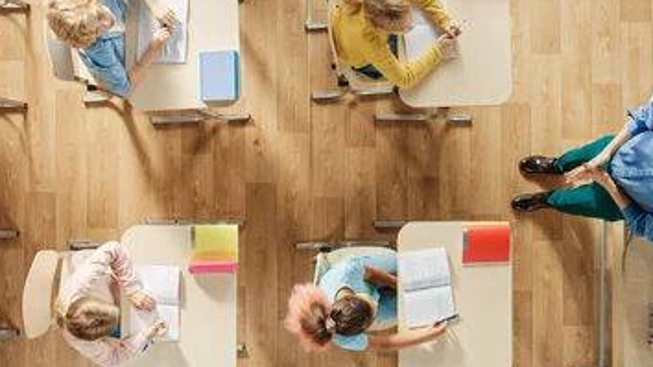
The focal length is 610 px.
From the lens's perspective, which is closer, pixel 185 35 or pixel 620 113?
pixel 185 35

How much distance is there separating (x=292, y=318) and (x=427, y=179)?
52.1 inches

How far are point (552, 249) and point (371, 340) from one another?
1262 millimetres

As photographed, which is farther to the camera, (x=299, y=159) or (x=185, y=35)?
(x=299, y=159)

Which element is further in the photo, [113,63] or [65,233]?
[65,233]

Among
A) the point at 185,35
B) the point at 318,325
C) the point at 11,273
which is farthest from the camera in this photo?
the point at 11,273

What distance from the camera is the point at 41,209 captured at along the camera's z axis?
3150mm

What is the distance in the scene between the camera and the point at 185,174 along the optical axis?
319 cm

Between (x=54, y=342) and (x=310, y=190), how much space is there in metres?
1.56

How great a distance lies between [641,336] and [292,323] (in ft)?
4.93

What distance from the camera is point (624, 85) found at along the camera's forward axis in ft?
10.9

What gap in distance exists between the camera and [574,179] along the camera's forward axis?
260 centimetres

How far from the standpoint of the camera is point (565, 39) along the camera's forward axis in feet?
10.8

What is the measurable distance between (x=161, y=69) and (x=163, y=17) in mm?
215

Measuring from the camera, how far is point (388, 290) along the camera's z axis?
270cm

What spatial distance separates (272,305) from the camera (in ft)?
10.4

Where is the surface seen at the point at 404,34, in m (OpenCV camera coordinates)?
(0.33, -0.63, 2.61)

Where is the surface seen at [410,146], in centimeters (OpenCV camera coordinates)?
(44, -19, 325)

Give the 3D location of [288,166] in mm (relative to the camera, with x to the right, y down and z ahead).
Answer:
(-202, -87, 3209)

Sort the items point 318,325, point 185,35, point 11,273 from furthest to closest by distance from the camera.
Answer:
point 11,273, point 185,35, point 318,325

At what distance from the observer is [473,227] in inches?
102

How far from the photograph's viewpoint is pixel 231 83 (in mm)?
2512

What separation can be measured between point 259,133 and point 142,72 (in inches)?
32.4
